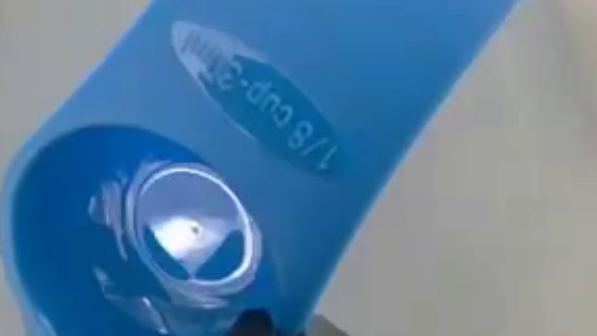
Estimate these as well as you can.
[request] The point at column 74, row 316 or the point at column 9, row 30: which one is farther away from the camera?
[reply] Depth comparison of the point at column 74, row 316 and the point at column 9, row 30: the farther is the point at column 9, row 30.
[request] What's the camera depth reading for the point at column 353, row 197?
[reply] The distance from the camera to the point at column 353, row 197 is 3.9 inches.
[request] camera to the point at column 159, row 163 distance pls
[reply] In this image, the depth of the point at column 159, row 163 is roughly 4.5 inches.
[request] Estimate the distance from the camera to the point at column 142, row 159.
[reply] The point at column 142, row 159 appears at a camera distance of 4.5 inches.
[request] Give the depth of the point at column 80, row 193 relative to the camera.
[reply] The z-distance from the camera to the point at column 80, row 193 is 4.6 inches.
[request] How far is the point at column 314, row 32 from me, looking through this camera?
[reply] The estimated depth of the point at column 314, row 32 from the camera is 4.0 inches.
